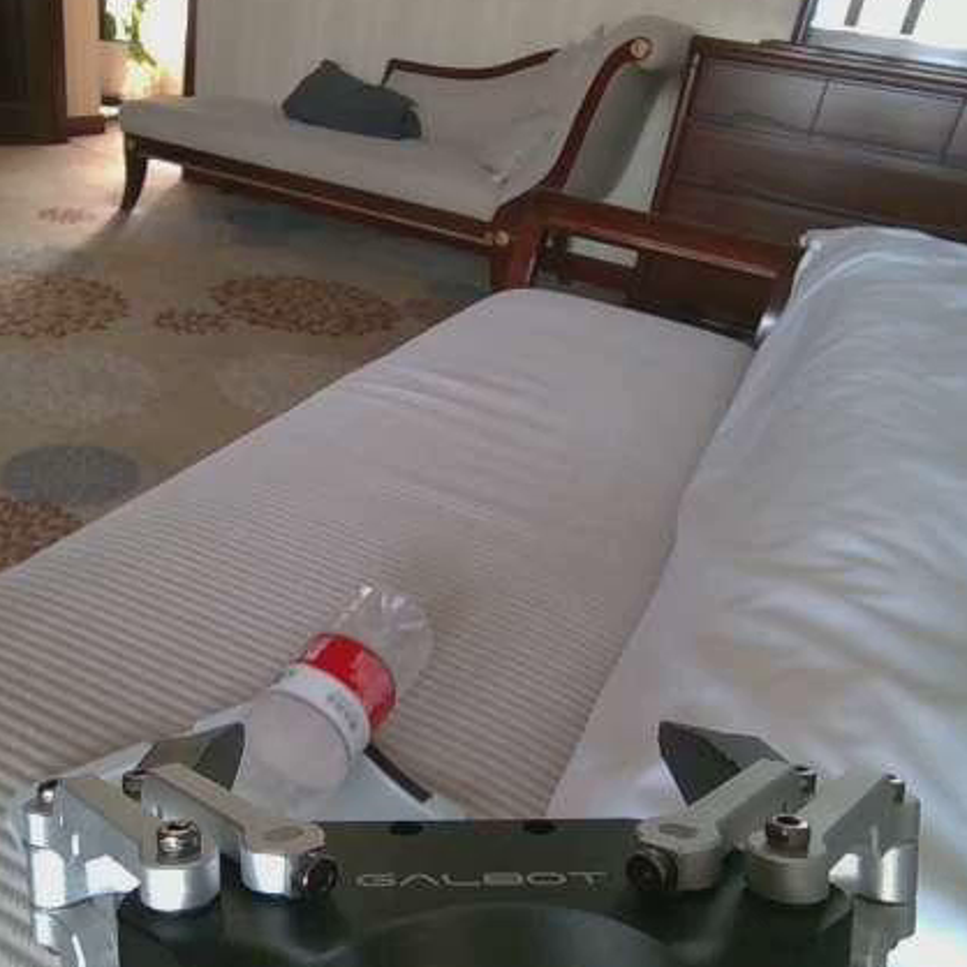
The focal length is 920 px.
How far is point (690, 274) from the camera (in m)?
2.907
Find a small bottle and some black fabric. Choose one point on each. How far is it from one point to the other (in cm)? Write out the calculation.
Small bottle: at (315, 718), depth ≈ 47.5 cm
Black fabric: at (331, 98), depth ≈ 326.4 cm
Offset in the image plane ≈ 167.5 cm
Depth offset = 326.4 - 47.5 = 278.9 cm
Distance = sqrt(offset in the image plane^2 + depth offset^2) = sqrt(167.5^2 + 278.9^2) = 325.3 cm
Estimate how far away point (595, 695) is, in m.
0.616
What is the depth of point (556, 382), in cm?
113.3
